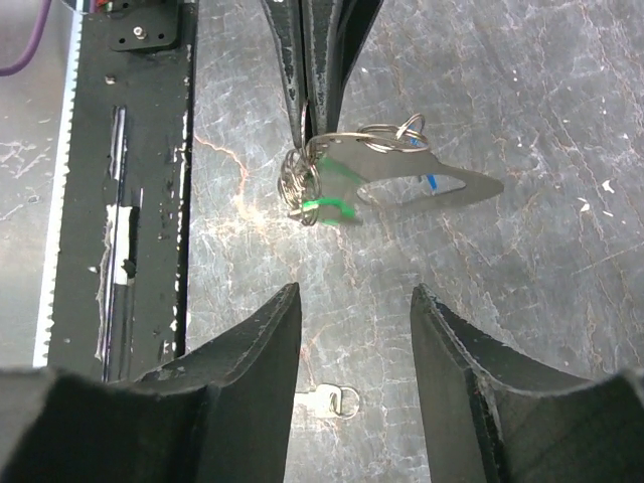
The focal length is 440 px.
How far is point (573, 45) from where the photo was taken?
35.5 cm

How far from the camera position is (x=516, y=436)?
5.0 cm

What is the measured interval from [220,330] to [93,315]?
11.4 cm

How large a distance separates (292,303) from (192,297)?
0.266 metres

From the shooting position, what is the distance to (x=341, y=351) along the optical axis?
0.342 meters

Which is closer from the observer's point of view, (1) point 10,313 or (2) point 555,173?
(2) point 555,173

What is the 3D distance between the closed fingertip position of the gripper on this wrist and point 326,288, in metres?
0.207

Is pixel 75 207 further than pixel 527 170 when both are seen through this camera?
Yes

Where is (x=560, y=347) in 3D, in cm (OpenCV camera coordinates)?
(17.9, 7.9, 30.9)

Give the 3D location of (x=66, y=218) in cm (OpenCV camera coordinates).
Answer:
(-22.9, -2.0, 41.2)

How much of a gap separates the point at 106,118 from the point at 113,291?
0.165 meters

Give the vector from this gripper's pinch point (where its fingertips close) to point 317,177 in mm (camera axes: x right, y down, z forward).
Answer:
(-13, -41, 13)

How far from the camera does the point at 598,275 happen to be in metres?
0.314

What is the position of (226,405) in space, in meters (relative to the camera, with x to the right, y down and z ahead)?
(-0.014, 0.024, 0.064)

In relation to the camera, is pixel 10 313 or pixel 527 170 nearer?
pixel 527 170

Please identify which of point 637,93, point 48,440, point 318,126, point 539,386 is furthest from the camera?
point 637,93

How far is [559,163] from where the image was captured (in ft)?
1.106

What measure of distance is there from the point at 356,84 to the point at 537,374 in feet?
1.165

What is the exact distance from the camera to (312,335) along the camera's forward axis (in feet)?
1.144

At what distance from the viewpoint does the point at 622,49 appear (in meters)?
0.346

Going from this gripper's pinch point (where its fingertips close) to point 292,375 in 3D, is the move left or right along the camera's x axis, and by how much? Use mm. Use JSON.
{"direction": "left", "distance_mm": 20}

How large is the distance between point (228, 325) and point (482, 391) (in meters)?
0.321

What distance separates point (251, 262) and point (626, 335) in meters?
0.297

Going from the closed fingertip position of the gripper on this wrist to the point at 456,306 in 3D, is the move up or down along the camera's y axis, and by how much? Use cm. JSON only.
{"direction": "down", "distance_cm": 3.3}

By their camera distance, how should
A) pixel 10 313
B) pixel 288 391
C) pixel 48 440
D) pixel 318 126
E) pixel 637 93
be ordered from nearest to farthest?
pixel 48 440
pixel 288 391
pixel 318 126
pixel 637 93
pixel 10 313

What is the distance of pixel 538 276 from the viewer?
32.3cm

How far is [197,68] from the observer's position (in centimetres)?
42.3
